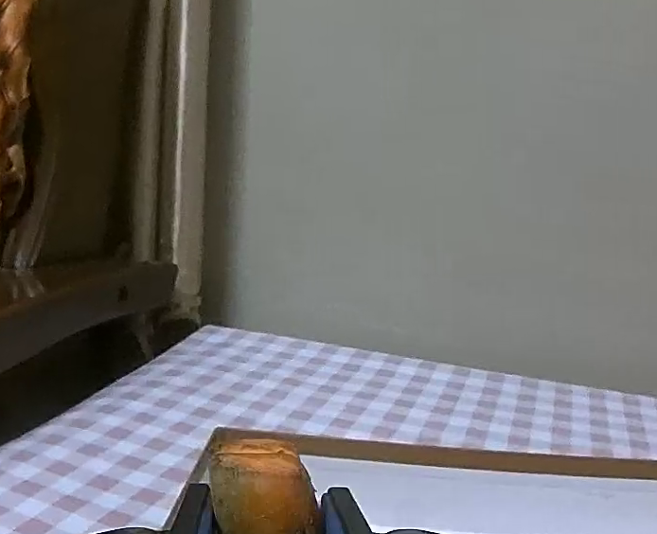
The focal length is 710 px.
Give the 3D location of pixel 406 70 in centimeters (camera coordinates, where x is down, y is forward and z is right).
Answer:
(-18.4, 64.2, 7.4)

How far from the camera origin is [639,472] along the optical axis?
0.327 metres

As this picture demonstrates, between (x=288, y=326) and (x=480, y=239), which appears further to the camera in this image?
(x=288, y=326)

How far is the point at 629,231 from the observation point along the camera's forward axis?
594mm

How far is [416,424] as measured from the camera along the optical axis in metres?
0.479

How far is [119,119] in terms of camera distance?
644 mm

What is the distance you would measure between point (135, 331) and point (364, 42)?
0.346 metres

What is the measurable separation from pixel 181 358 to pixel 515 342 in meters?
0.304

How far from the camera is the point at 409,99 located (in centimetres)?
64.4

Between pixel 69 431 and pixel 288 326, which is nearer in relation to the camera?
pixel 69 431

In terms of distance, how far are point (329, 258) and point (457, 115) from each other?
186 mm

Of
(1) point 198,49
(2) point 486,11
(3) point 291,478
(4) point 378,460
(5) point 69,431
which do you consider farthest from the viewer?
(1) point 198,49

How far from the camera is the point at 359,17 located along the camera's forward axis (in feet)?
2.126

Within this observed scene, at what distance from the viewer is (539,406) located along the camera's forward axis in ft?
1.726

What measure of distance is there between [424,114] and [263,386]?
0.960 ft

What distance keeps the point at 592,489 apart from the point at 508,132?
0.374m

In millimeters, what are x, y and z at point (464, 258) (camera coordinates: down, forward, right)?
(-9, 649, 126)

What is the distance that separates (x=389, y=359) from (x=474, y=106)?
24.1 centimetres

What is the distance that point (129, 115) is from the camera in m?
0.654

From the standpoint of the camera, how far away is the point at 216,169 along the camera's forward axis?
0.720 m

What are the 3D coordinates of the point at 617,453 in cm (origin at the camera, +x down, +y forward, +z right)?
(12.3, 44.4, 20.0)

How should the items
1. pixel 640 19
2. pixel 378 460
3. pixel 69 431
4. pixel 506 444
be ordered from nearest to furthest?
pixel 378 460
pixel 69 431
pixel 506 444
pixel 640 19

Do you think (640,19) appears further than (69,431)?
Yes
